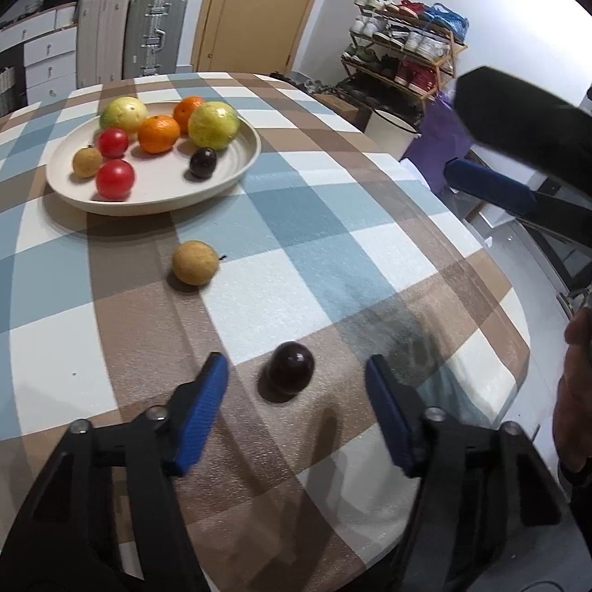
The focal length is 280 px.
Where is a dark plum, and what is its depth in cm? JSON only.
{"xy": [291, 374], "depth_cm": 15.6}
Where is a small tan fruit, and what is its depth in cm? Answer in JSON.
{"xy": [196, 263], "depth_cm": 18.2}
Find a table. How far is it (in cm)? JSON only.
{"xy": [349, 292], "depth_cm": 23.9}
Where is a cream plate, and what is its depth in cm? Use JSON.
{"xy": [158, 201], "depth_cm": 19.3}
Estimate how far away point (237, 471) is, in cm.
13.4
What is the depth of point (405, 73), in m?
1.347
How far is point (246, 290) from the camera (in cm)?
21.0
